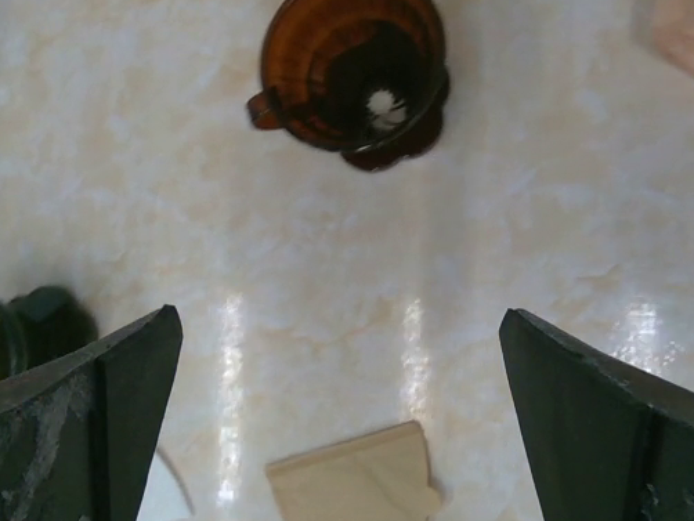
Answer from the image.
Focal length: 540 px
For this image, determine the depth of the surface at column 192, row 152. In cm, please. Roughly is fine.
41 centimetres.

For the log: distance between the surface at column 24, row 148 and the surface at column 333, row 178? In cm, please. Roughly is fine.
I'd say 28 centimetres.

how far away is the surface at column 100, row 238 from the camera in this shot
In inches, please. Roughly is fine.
The depth is 17 inches.

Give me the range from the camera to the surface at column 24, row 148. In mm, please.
Maybe 457 millimetres.

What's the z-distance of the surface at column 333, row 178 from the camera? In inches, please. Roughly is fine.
Maybe 15 inches.

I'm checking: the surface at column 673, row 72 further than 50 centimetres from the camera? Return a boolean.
False

